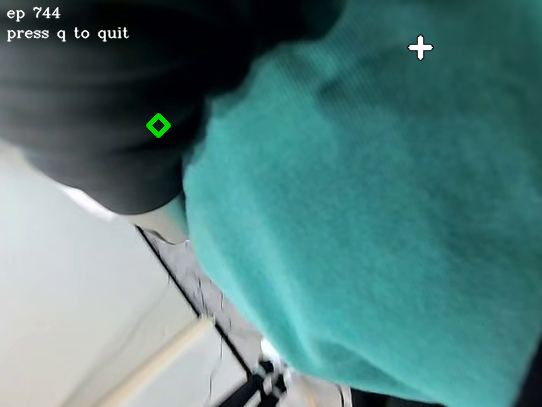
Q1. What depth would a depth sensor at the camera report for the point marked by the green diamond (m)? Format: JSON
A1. {"answer_m": 0.085}

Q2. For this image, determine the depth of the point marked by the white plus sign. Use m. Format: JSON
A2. {"answer_m": 0.063}

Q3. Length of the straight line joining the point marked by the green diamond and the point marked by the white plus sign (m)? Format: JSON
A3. {"answer_m": 0.078}

